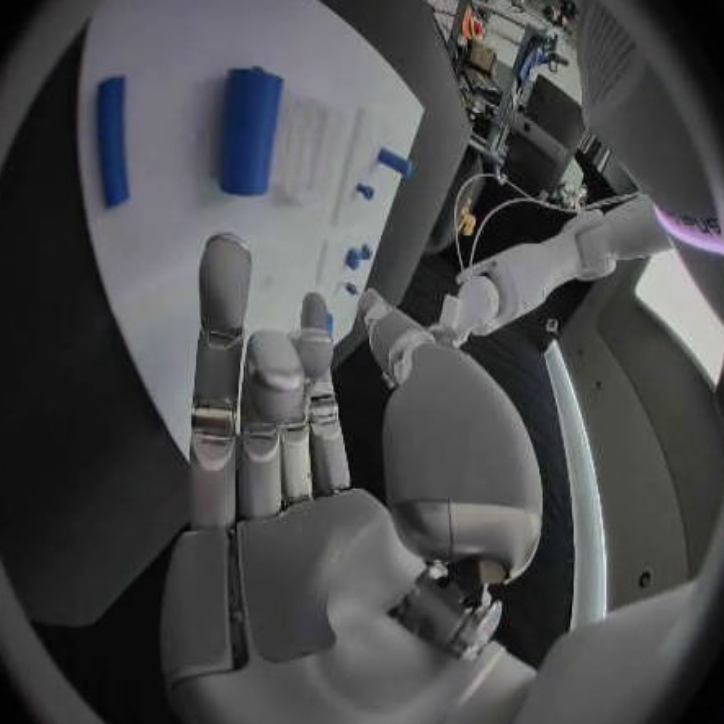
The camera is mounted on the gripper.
distance the white block located at (308, 143) and the spot at pixel (407, 183)
A) 5.6 centimetres B) 12.2 centimetres C) 59.0 centimetres D) 26.9 centimetres
-> D
does the spot at pixel (187, 317) exceed 6 centimetres in distance from the camera
A) Yes B) No
-> A
Find the real distance, not the image one, between the spot at pixel (187, 317) and the spot at pixel (345, 234).
A) 9.8 centimetres B) 20.6 centimetres C) 4.7 centimetres D) 2.2 centimetres
-> B
I want to know how far the spot at pixel (214, 141) is from the camera.
A) 19.1 centimetres B) 8.8 centimetres
-> B
depth of the white block located at (308, 143)
A) 2.3 centimetres B) 4.2 centimetres C) 14.3 centimetres D) 7.8 centimetres
-> C
the depth at the spot at pixel (407, 183)?
A) 9.1 centimetres B) 68.4 centimetres C) 17.8 centimetres D) 34.9 centimetres
-> D
what depth is the spot at pixel (188, 352) at
A) 14.4 centimetres B) 23.1 centimetres C) 9.0 centimetres
-> A
